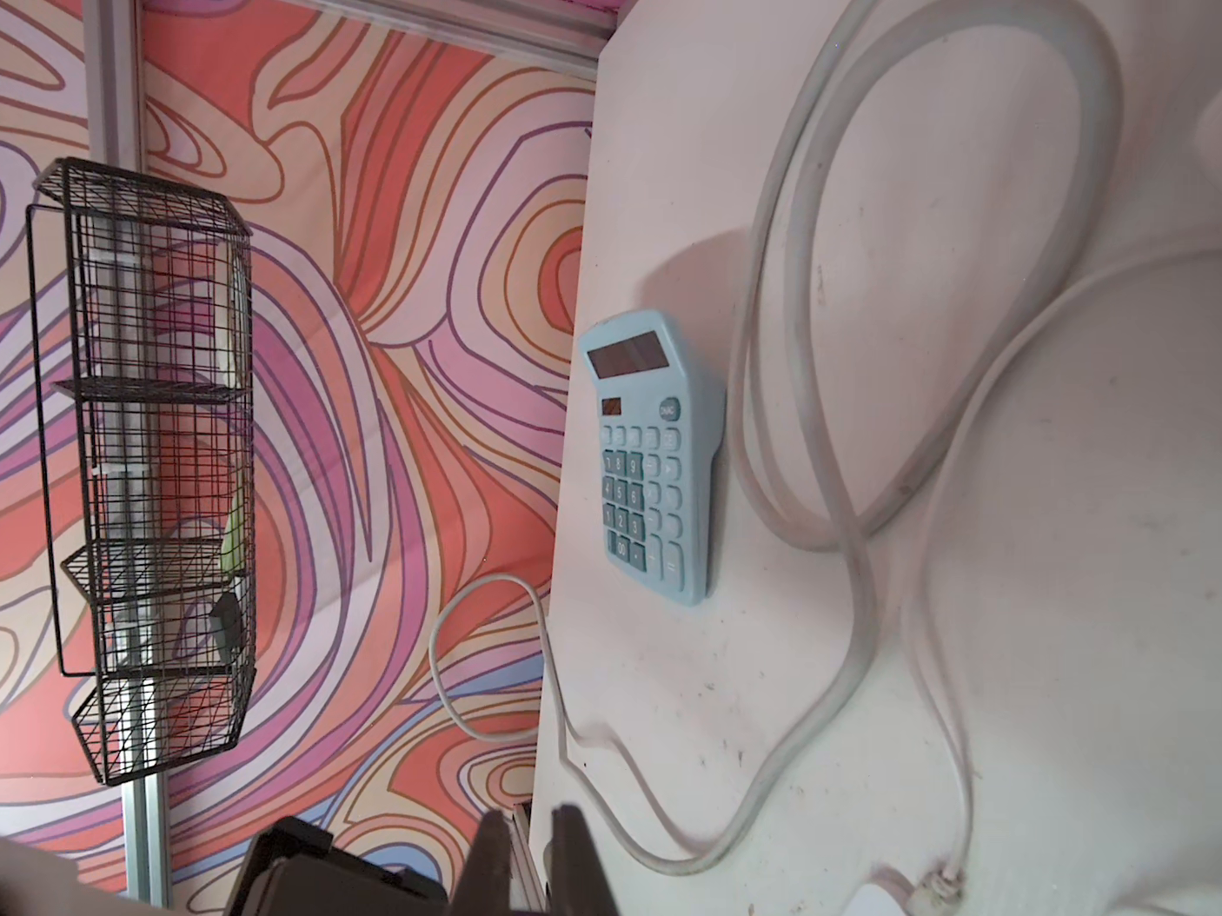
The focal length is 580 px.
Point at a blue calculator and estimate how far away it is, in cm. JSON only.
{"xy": [655, 389], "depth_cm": 31.9}
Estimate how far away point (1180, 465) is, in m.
0.130
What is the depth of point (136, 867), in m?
0.563
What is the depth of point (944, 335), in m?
0.186
